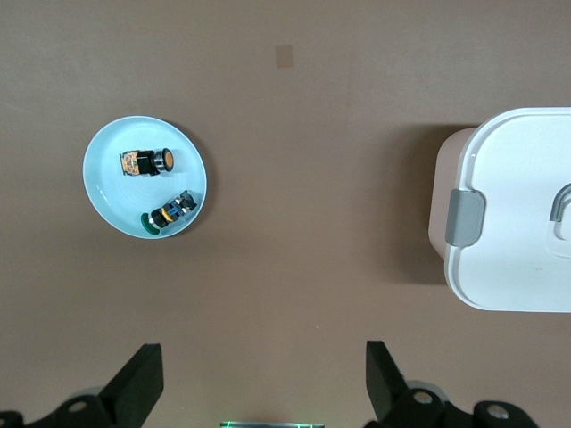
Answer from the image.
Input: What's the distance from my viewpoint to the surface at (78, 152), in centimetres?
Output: 52.6 centimetres
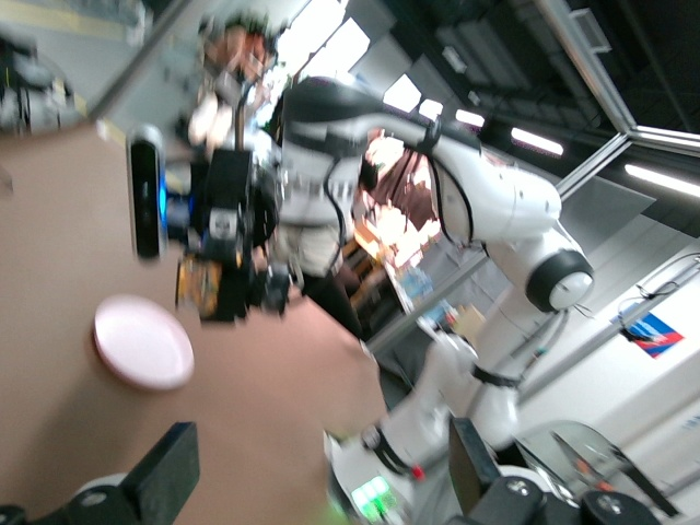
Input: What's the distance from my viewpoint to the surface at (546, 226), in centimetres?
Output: 63.8 centimetres
